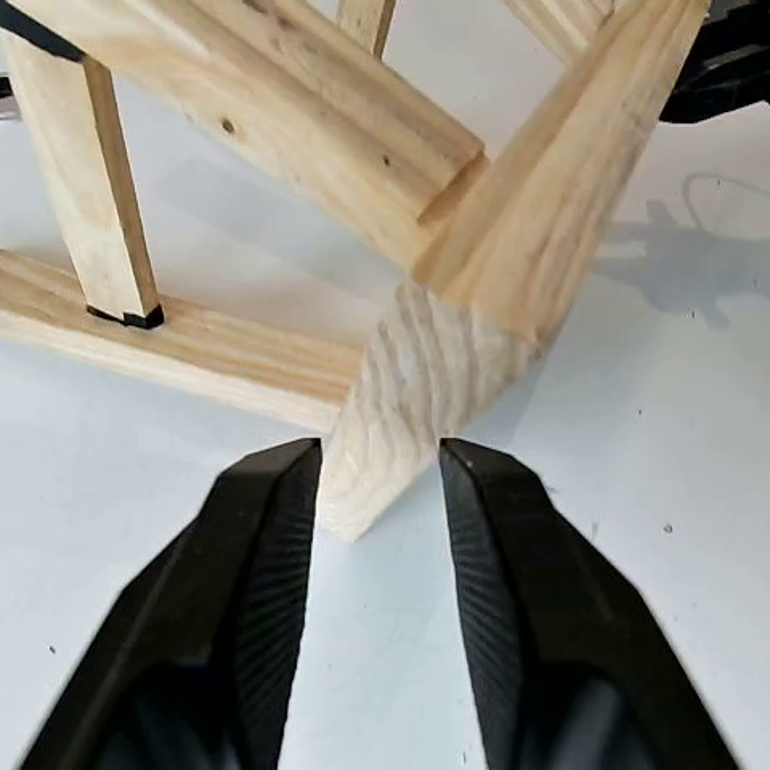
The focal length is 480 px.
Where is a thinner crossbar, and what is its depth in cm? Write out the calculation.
Location: (93, 177)
Edges: (52, 55), (143, 326)
Size in the image = √((143 - 52)² + (326 - 55)²) = 286 px
Actual size ≈ 9.2 cm
Depth = focal length × actual size / size in the image = 480 × 9.2 / 286 = 15.4 cm
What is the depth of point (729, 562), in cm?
20.3
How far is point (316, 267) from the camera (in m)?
0.257
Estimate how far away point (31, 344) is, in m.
0.207
